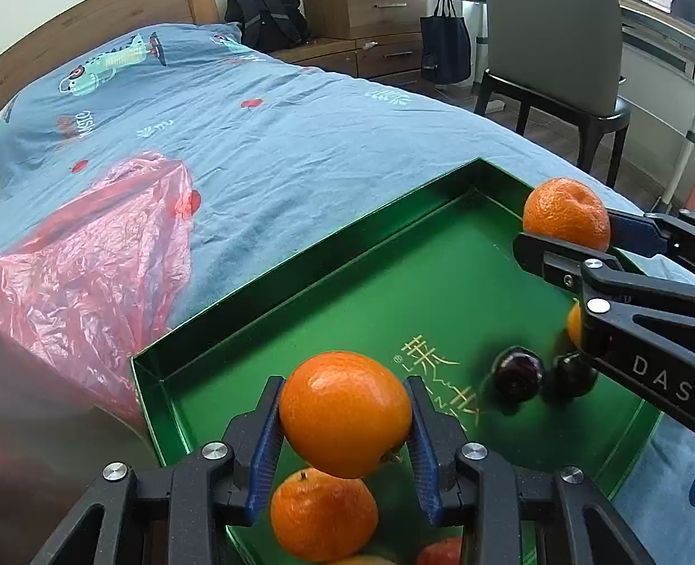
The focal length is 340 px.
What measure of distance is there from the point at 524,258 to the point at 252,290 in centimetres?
15.3

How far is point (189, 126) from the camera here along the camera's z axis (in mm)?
496

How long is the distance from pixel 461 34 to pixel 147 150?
143.9cm

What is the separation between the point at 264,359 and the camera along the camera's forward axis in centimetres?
20.0

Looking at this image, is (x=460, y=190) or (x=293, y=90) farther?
(x=293, y=90)

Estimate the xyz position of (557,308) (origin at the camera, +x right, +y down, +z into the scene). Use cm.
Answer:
(14.0, 1.6, 19.8)

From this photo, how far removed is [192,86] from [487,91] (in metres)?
0.85

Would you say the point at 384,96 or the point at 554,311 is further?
the point at 384,96

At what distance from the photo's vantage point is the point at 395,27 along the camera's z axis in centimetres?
129.0

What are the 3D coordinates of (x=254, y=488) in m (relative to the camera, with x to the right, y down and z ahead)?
(-0.022, 0.048, 0.068)

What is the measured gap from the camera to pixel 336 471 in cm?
9.0

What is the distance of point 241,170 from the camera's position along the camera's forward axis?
0.35 meters

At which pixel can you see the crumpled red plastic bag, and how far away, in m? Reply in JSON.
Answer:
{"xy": [100, 267], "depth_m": 0.256}

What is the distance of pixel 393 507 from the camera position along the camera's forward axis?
5.47 inches

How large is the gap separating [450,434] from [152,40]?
1.31 meters

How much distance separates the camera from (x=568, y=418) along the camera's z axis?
15.3 cm

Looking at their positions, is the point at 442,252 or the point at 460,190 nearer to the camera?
the point at 442,252

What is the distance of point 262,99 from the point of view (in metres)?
0.53
